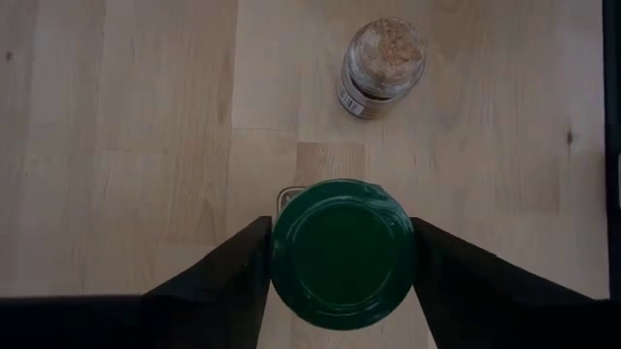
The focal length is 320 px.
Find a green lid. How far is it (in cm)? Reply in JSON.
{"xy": [343, 231], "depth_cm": 8.7}
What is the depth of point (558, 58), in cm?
22.5
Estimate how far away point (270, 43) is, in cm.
21.4
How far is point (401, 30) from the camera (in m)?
0.157
